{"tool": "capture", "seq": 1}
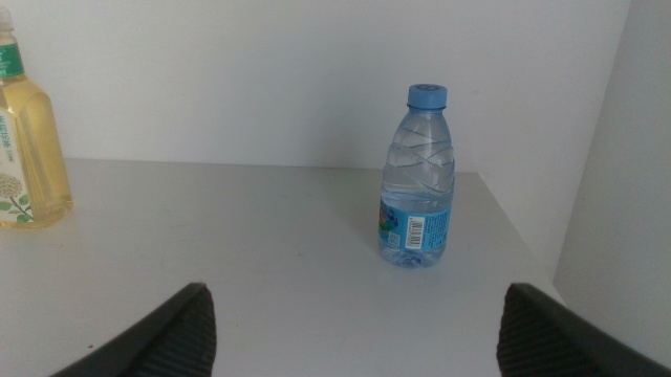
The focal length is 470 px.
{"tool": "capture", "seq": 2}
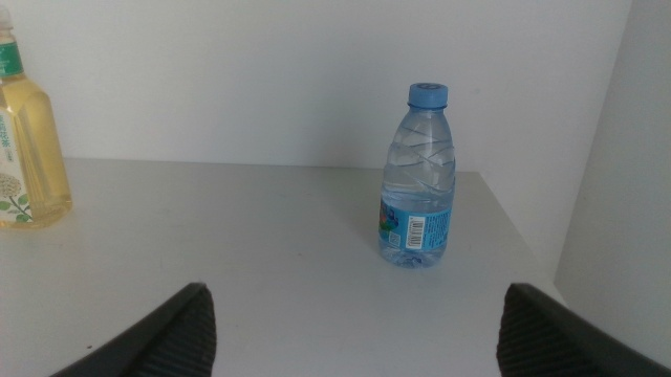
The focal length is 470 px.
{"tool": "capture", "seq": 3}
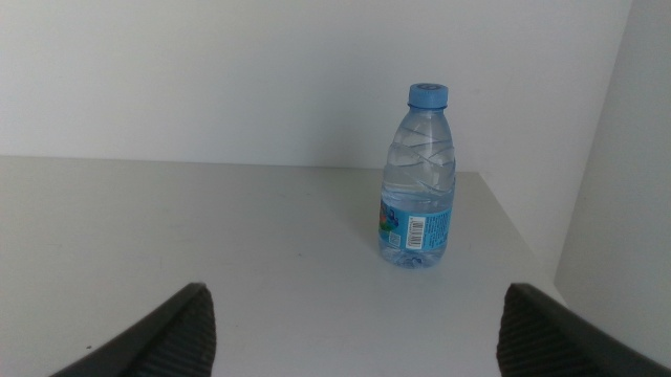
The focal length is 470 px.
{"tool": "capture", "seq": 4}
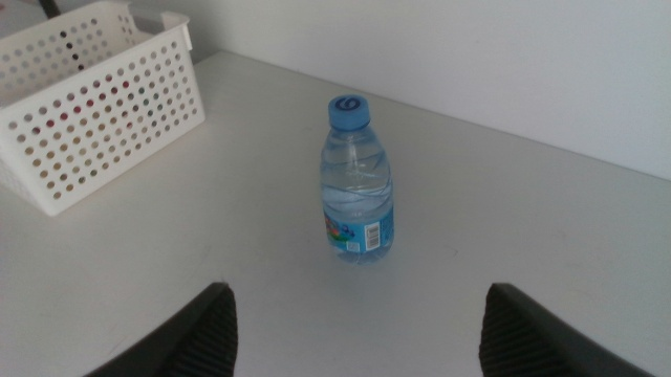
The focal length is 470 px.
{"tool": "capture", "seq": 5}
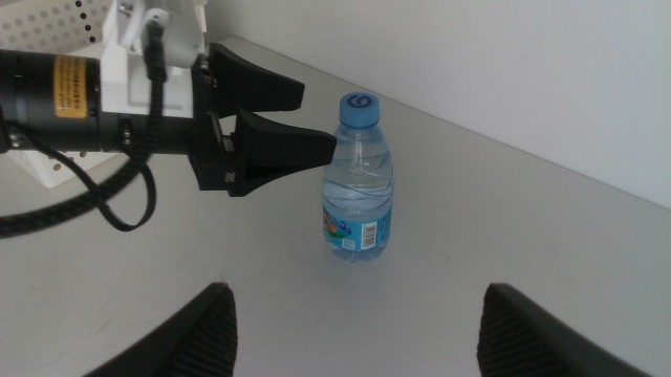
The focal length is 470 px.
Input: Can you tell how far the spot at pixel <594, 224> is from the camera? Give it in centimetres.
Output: 51.1 cm
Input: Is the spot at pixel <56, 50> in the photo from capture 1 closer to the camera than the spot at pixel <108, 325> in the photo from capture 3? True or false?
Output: false
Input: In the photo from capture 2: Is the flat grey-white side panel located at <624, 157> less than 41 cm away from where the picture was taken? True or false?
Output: false
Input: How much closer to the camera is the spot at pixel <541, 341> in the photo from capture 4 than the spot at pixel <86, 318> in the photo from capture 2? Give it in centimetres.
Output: 28.1 cm
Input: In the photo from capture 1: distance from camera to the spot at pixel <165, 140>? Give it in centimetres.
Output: 64.3 cm
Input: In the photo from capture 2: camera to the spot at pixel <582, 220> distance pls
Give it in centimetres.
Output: 66.4 cm
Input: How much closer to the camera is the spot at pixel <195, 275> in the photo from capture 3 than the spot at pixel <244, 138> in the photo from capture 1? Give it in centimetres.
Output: 21.7 cm
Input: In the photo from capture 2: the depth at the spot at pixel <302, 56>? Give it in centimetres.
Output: 59.1 cm
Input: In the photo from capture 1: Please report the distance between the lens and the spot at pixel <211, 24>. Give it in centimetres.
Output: 57.3 cm
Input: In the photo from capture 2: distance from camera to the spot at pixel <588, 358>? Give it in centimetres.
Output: 8.2 cm
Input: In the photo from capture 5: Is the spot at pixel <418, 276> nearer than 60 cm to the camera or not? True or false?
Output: true
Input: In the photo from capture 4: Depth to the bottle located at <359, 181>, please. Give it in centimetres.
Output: 37.8 cm
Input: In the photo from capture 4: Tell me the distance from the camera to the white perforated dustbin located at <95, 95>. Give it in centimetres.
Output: 51.4 cm
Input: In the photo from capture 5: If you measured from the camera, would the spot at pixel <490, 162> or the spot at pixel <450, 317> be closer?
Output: the spot at pixel <450, 317>
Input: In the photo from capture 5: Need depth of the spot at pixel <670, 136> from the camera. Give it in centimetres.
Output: 47.4 cm
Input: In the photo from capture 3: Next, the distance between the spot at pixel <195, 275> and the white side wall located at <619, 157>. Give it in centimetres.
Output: 51.2 cm
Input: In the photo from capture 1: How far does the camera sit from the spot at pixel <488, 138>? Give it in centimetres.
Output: 64.7 cm
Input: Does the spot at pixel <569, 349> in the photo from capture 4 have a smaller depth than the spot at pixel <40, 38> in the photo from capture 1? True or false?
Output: true
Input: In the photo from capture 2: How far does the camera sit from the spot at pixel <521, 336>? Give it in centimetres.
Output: 10.7 cm
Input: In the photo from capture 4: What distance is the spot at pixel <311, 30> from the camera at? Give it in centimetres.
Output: 67.3 cm
